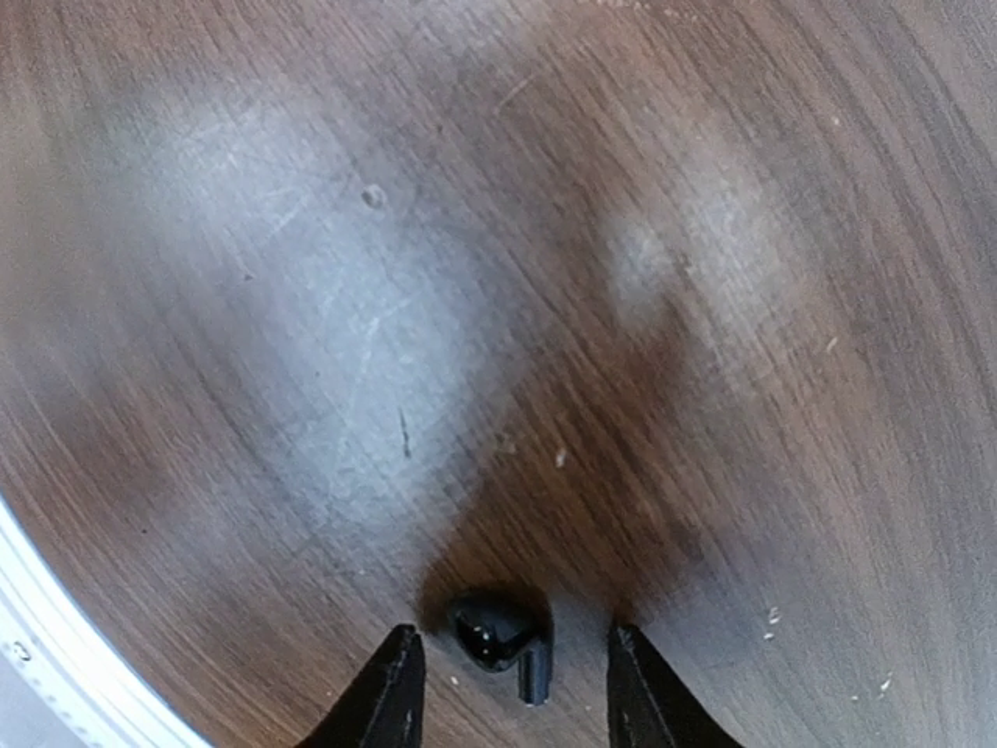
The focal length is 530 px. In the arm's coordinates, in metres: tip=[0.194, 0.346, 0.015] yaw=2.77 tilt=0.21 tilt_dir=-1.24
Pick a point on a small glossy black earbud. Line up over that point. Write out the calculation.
Small glossy black earbud: pixel (500, 631)
Spot straight below the gripper: (514, 653)
Gap right in the picture ≈ -0.003 m
Gap up in the picture ≈ 0.007 m
Picture right, in the arm's axes = (cos(yaw), sin(yaw)) = (cos(2.77), sin(2.77)) = (-0.932, 0.363)
Picture up, in the arm's axes = (-sin(yaw), cos(yaw)) = (-0.363, -0.932)
Move = gap right * picture right + gap up * picture up = -0.003 * (-0.932, 0.363) + 0.007 * (-0.363, -0.932) = (0.000, -0.008) m
Goal = tip + move = (0.194, 0.346) + (0.000, -0.008) = (0.194, 0.338) m
Length of the move = sqrt(0.000^2 + (-0.008)^2) = 0.008 m
Already lined up (within 0.02 m)? 0.008 < 0.02, so yes
